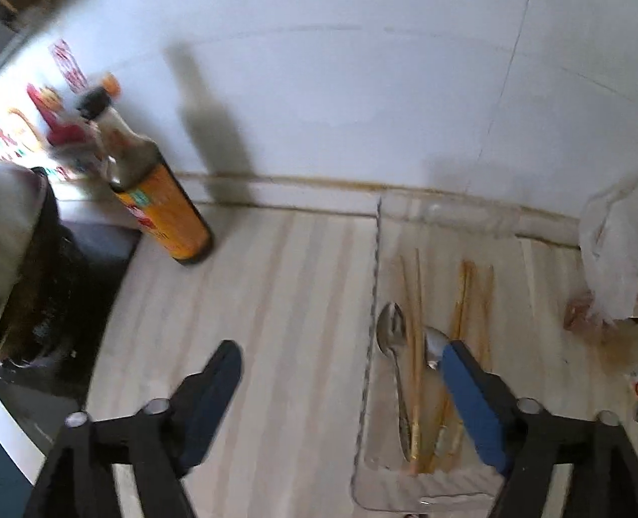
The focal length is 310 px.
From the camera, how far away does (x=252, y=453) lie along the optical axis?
10.29 inches

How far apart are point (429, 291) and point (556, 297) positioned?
17.0 centimetres

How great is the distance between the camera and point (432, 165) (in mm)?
298

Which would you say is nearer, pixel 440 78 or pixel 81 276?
pixel 440 78

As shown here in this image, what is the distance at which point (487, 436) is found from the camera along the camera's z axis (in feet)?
0.22

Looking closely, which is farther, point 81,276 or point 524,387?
point 81,276

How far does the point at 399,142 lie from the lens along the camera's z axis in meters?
0.28

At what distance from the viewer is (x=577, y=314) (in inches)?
10.35

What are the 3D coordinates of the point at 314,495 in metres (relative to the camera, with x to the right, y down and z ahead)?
(-0.008, 0.229, 0.236)

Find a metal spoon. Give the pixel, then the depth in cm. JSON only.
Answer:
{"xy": [394, 346], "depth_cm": 29.8}

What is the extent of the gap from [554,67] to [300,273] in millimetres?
330

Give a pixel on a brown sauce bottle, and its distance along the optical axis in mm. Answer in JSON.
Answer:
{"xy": [157, 200], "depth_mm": 268}

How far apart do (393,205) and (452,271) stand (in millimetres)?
103

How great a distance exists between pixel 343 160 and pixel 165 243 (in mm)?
220

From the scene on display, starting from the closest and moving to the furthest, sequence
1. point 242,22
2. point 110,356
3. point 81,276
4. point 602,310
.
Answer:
point 242,22 < point 602,310 < point 110,356 < point 81,276

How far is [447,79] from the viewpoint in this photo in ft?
0.67

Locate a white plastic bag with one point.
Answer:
[625, 245]

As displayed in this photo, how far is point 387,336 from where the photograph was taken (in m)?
0.30

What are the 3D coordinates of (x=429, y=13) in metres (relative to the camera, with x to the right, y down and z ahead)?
(0.075, -0.177, 0.158)

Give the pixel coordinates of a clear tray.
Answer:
[373,361]

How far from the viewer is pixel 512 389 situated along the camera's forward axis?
0.841ft
